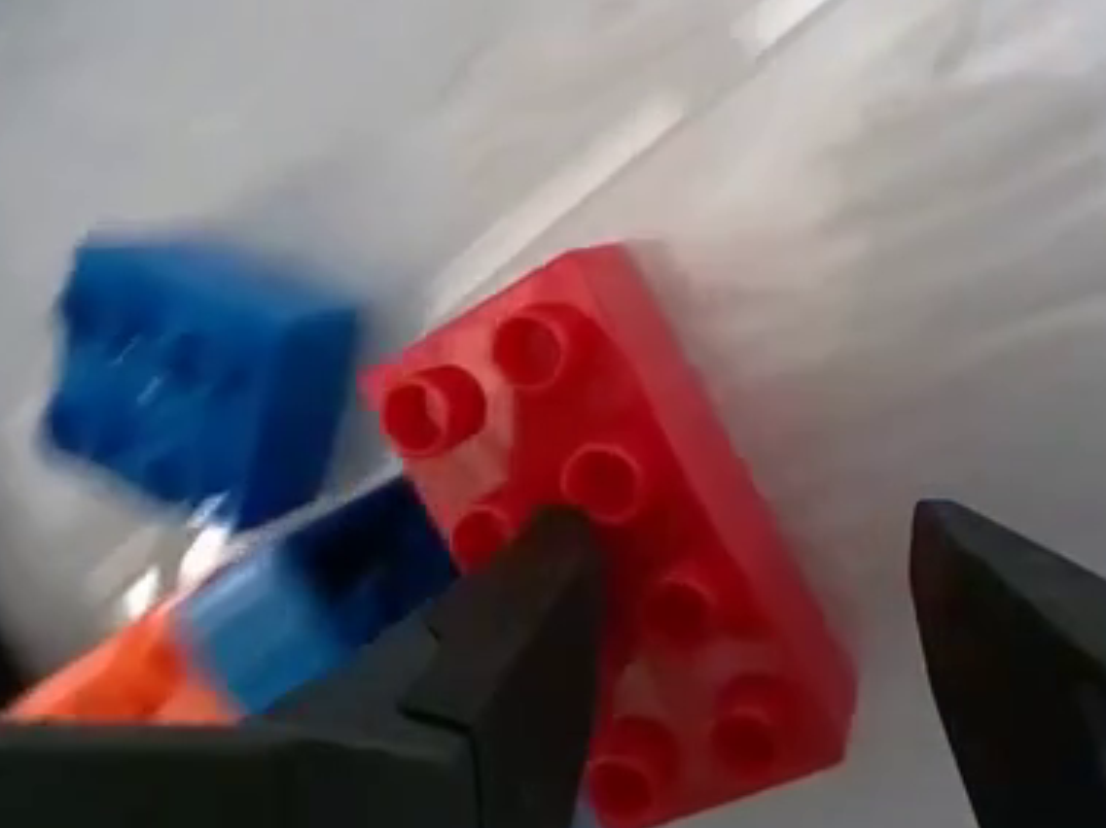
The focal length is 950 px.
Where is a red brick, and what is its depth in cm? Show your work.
Location: (611, 537)
Edge pixels: (484, 301), (749, 791)
Size in the image = sqrt((749 - 484)^2 + (791 - 301)^2) = 557 px
Physical size: about 6.0 cm
Distance = focal length * physical size / size in the image = 950 * 6.0 / 557 = 10.2 cm
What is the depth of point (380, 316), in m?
0.125
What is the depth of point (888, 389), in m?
0.109
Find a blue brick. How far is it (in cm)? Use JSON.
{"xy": [202, 377], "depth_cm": 11.4}
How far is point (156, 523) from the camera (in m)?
0.143
